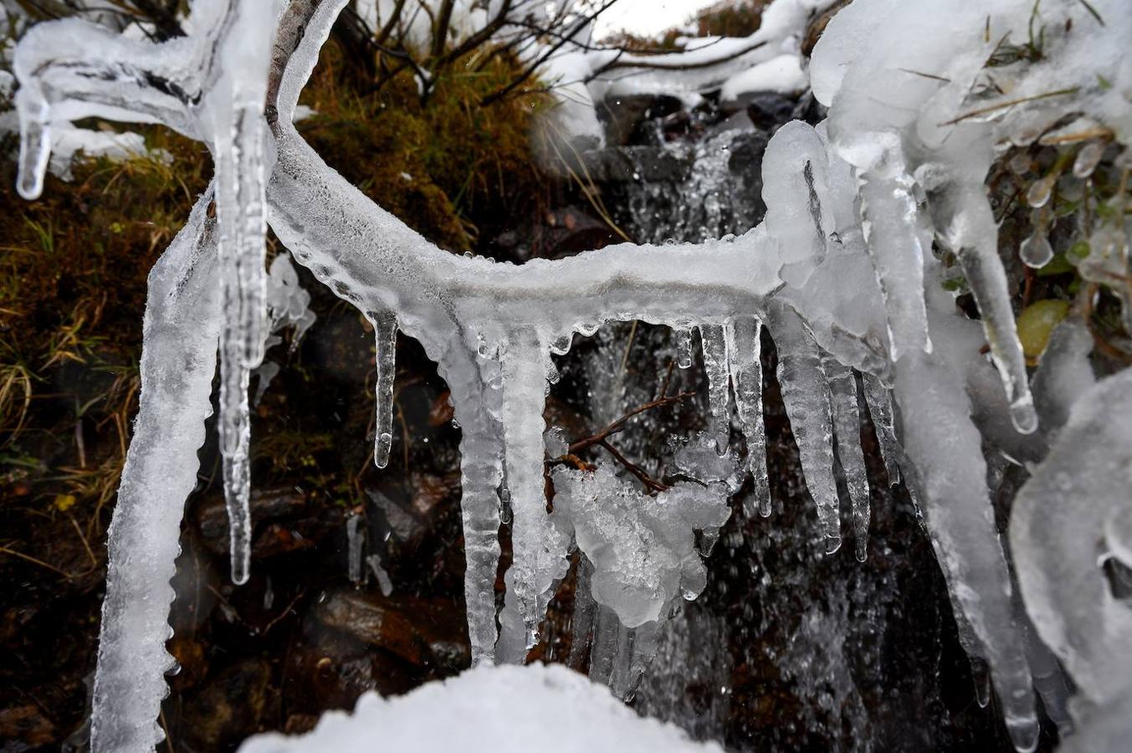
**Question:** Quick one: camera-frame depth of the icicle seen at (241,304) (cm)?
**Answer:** approximately 43.5 cm

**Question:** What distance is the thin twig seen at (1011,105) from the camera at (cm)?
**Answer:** approximately 44.4 cm

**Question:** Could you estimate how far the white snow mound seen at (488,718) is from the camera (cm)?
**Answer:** approximately 40.3 cm

